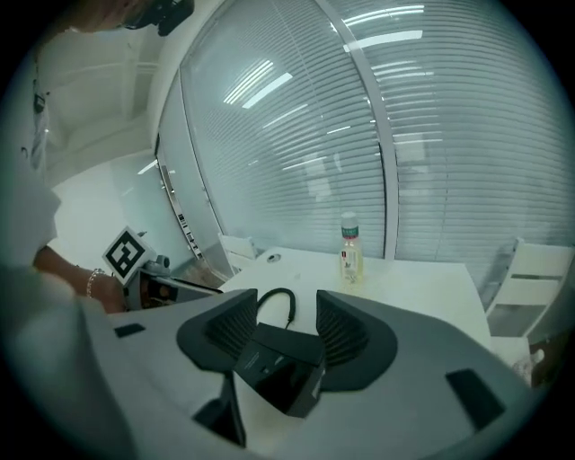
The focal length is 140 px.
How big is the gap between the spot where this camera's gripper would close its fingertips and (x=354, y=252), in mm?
269

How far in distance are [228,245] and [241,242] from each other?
0.618 feet

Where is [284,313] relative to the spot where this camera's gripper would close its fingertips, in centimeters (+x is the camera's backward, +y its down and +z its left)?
(-22.2, 17.7, 0.3)

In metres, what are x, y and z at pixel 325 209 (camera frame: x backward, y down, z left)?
(-0.494, -0.066, -0.141)

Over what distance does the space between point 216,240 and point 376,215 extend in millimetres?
1204

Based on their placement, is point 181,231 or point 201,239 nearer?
point 201,239

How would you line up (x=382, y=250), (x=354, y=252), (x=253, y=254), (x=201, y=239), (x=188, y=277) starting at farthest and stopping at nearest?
(x=188, y=277)
(x=201, y=239)
(x=253, y=254)
(x=382, y=250)
(x=354, y=252)

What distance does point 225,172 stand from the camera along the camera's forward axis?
724 millimetres

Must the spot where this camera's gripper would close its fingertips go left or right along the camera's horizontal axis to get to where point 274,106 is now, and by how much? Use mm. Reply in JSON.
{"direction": "left", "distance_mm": 44}

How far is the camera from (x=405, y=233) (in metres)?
0.355

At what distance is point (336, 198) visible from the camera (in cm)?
45.5

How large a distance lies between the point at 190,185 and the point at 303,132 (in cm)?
118.1

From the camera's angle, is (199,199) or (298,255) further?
(199,199)

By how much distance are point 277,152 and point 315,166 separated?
6.85 inches

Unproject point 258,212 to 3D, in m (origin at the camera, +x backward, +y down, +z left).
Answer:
(-0.703, -0.078, 0.156)

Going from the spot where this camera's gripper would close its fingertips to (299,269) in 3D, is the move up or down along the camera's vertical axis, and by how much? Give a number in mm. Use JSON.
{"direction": "down", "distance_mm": 102}

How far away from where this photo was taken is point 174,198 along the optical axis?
84.02 inches

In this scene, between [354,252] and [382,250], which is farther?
[382,250]

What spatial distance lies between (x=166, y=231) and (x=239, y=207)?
2.454 meters

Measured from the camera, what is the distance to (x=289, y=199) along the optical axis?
0.563m

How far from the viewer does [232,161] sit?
0.657 meters

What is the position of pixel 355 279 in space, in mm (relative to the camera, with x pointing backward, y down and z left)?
(-343, 147, -188)

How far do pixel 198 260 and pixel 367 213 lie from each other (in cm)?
318.5

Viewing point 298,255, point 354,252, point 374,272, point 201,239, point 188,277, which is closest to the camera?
point 354,252

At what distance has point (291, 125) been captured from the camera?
0.421 m

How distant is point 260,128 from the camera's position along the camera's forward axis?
490 mm

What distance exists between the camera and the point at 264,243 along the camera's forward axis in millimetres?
787
